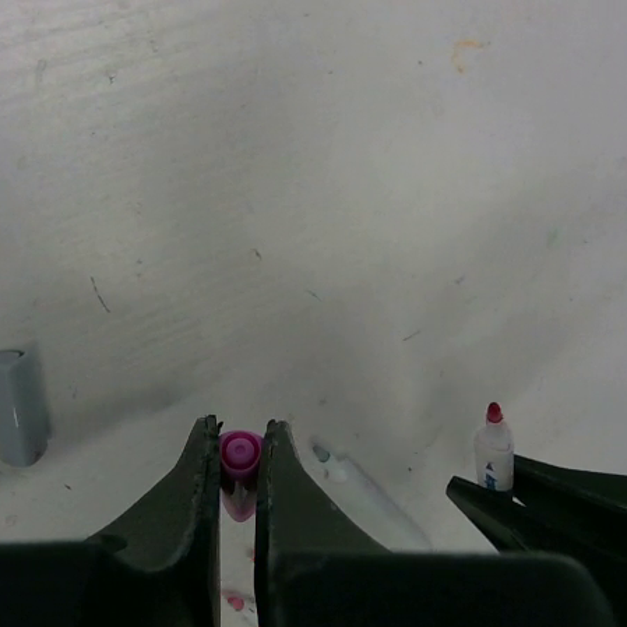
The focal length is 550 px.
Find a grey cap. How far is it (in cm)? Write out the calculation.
Pixel: (18, 412)
Opposite edges: (7, 351), (28, 465)
Size in the image = √((28 − 7)² + (465 − 351)²) = 116 px
Physical size ≈ 3.2 cm
Depth = focal length × physical size ÷ size in the image = 550 × 3.2 ÷ 116 = 15.2 cm
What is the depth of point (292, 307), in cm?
19.1
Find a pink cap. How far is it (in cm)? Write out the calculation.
Pixel: (239, 446)
Opposite edges: (240, 430), (240, 479)
Size in the image = 479 − 430 = 49 px
Physical size ≈ 1.2 cm
Depth = focal length × physical size ÷ size in the image = 550 × 1.2 ÷ 49 = 13.5 cm
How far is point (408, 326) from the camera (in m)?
0.223
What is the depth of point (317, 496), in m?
0.094
